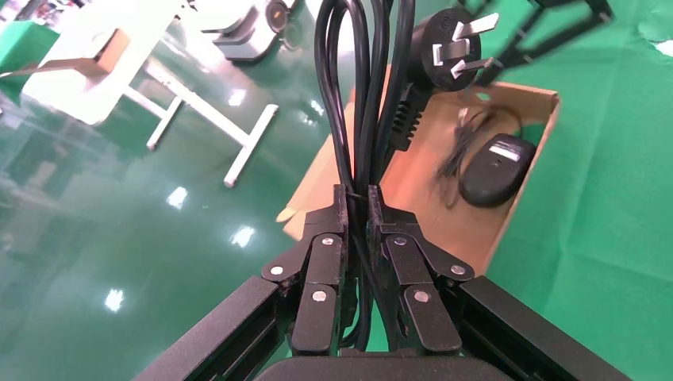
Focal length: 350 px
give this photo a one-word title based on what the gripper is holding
cable
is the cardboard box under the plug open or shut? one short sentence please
the cardboard box is open.
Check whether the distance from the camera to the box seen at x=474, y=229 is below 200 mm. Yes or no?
no
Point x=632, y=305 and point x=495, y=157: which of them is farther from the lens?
point x=495, y=157
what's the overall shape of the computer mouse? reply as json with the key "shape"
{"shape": "oval"}
